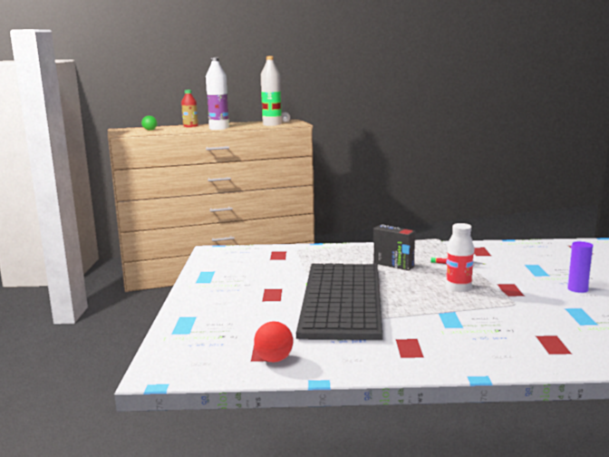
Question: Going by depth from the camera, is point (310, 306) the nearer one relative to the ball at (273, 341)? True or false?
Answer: false

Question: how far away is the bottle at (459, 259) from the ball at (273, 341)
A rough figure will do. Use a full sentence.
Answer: In the real scene, the ball at (273, 341) and the bottle at (459, 259) are separated by 16 inches, point to point.

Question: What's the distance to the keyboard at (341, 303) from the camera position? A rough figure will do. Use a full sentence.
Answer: The keyboard at (341, 303) has a depth from the camera of 41 inches.

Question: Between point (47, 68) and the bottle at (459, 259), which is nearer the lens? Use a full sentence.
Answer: Checking the bottle at (459, 259) against point (47, 68), the one with less depth is the bottle at (459, 259).

